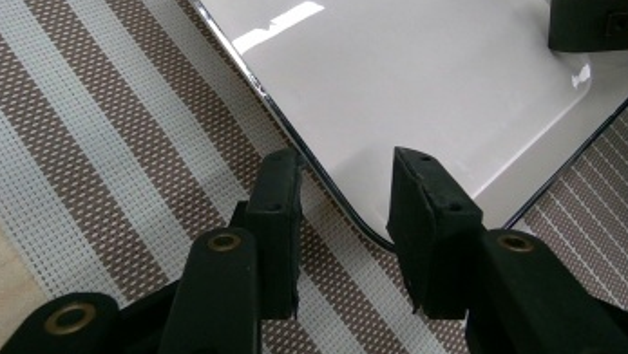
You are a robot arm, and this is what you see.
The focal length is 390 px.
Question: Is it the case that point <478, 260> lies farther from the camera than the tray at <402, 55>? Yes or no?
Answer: No

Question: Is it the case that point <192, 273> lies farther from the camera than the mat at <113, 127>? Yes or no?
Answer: No

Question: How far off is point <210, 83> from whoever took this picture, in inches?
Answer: 5.5 in

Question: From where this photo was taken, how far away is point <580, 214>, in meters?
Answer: 0.180 m

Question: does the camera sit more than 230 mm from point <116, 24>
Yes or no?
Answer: No

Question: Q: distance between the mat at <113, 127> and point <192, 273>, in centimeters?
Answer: 8.1 cm

